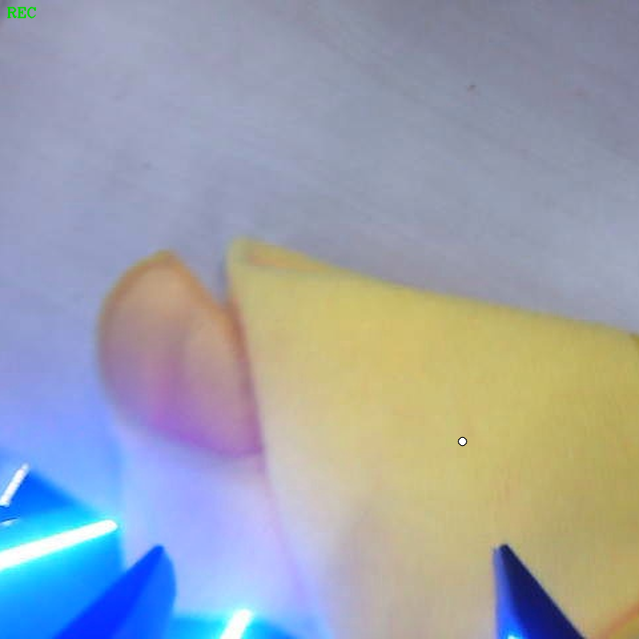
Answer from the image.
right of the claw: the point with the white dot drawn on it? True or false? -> True.
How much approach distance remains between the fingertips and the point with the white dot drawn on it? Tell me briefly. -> About 84 millimetres.
